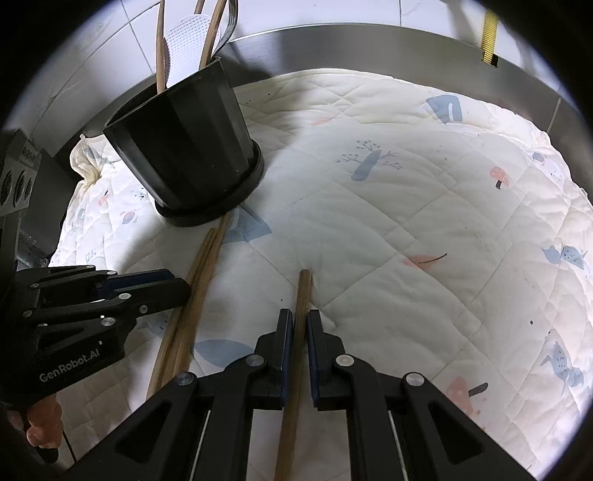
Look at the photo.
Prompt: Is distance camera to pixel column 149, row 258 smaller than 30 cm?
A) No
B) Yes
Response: B)

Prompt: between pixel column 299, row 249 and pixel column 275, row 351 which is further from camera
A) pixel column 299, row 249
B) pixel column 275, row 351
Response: A)

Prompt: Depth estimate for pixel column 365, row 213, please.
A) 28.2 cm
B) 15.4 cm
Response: B)

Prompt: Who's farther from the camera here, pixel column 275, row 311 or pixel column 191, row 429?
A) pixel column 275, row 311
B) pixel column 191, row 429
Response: A)

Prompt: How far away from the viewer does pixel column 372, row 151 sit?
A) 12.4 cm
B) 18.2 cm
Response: B)

